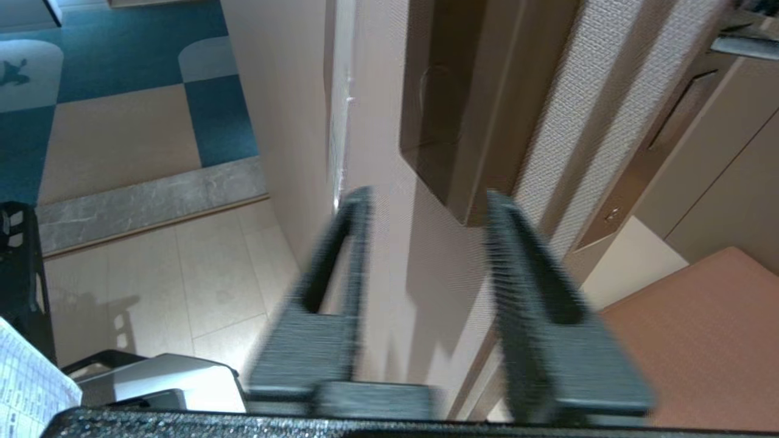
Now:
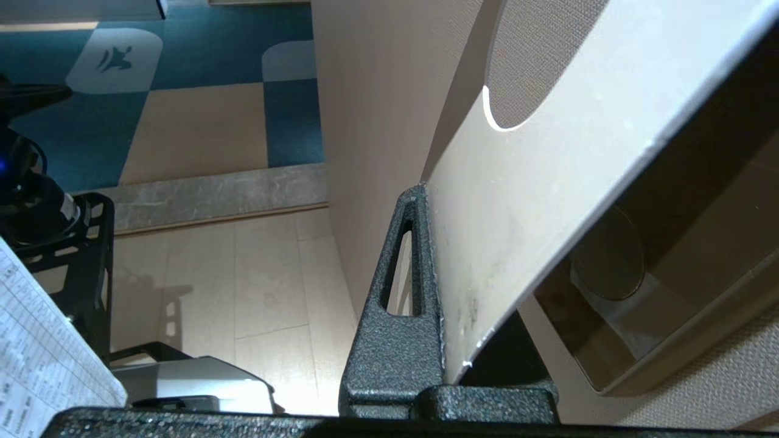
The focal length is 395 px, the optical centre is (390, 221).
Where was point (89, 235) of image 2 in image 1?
[11, 243]
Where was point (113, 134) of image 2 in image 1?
[21, 154]
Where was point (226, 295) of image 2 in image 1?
[176, 298]
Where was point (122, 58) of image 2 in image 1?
[16, 72]
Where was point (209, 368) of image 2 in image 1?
[168, 365]
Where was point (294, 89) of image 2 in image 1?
[218, 86]
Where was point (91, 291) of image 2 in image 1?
[23, 294]
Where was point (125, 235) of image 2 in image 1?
[55, 255]
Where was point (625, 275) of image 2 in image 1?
[454, 121]
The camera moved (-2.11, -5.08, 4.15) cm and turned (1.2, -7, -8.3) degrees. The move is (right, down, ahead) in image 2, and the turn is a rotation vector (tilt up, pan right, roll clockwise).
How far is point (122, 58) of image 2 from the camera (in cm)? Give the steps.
Same point in image 1: (16, 72)
Lens distortion: small
Corrected for the turn = (16, 72) rotated by (-1.2, 7, 8.3) degrees = (122, 51)
Parallax in y = 51 - 58 = -7 px, too small to triangulate
Depth ~ 212.3 cm
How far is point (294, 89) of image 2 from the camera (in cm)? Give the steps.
Same point in image 1: (218, 86)
Lens distortion: small
Corrected for the turn = (218, 86) rotated by (-1.2, 7, 8.3) degrees = (293, 82)
Parallax in y = 82 - 89 = -7 px, too small to triangulate
Depth ~ 197.2 cm
